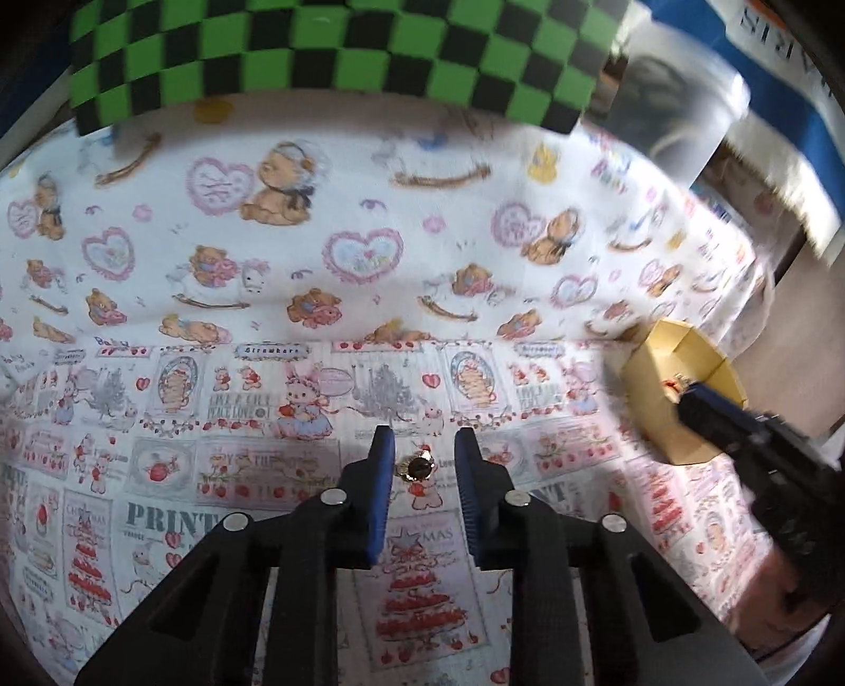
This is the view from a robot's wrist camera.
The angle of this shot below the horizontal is 49°.
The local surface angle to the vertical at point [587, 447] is 90°.
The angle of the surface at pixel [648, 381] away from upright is 6°.
